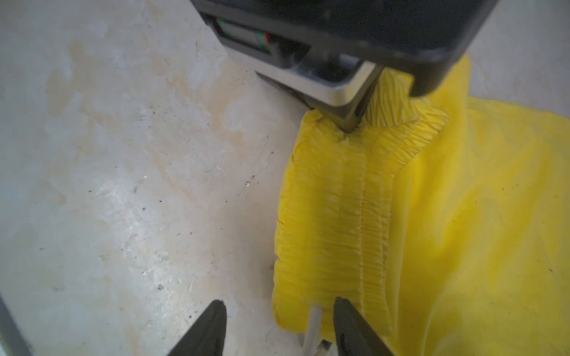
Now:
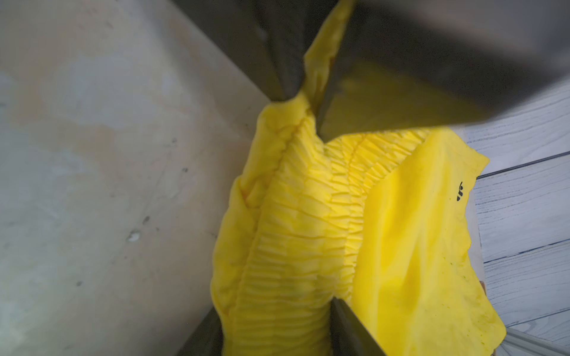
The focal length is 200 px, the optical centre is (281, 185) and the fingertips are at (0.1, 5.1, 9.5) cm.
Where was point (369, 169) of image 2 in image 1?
[390, 153]
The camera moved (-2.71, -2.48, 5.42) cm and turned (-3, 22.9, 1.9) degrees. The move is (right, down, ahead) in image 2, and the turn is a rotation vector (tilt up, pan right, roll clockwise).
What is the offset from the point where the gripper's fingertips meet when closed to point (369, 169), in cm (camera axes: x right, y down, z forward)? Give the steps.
Match in image 1: (390, 153)
Lens distortion: small
With the camera's turn undone = (390, 153) rotated by (3, -22.9, -1.9) degrees = (300, 144)
Parallax in x = 300 - 369 = -69 px
Pixels from centre = 300 - 281 = 19 px
Depth = (focal length * move right - pixels from centre * move ahead) / parallax = (200 * (-2.71) - 19 * 5.42) / (-69) = (-542 - 102.98) / (-69) = -644.98 / (-69) = 9.3 cm
Right of the camera = (x - centre x) * depth / focal length = (369 - 281) * 9.3 / 200 = 4.1 cm
Down from the camera = (y - centre y) * depth / focal length = (169 - 185) * 9.3 / 200 = -0.7 cm
From the fingertips = (right, down, depth) - fingertips = (4.1, -0.7, 9.3) - (0.1, 5.1, 9.5) = (4.0, -5.8, -0.2) cm
Between the fingers? no
